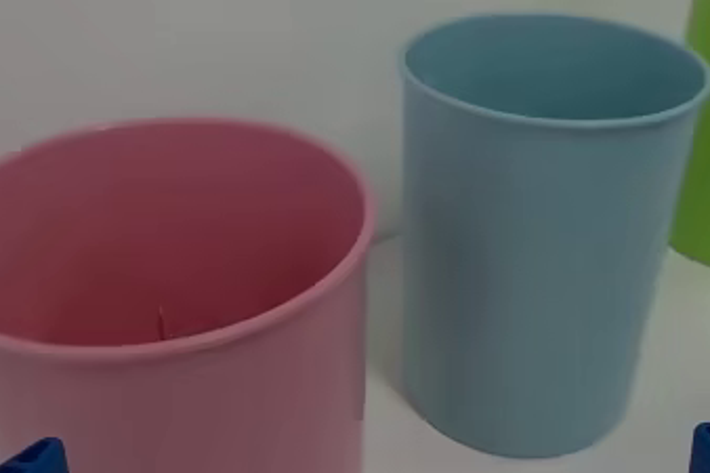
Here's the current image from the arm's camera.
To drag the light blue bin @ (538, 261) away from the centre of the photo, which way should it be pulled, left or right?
Right.
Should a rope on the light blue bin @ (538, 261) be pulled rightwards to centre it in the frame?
No.
